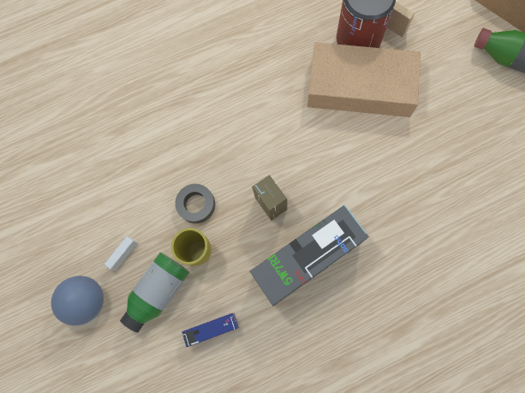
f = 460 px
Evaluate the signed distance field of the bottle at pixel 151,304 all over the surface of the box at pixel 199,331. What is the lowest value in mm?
39
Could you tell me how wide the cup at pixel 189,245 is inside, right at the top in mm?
42
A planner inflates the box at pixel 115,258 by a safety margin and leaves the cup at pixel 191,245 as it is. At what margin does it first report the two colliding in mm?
72
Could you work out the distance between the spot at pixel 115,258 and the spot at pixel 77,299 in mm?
77
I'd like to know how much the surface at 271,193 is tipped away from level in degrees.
0
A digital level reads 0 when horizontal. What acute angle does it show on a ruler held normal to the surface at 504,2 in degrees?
0
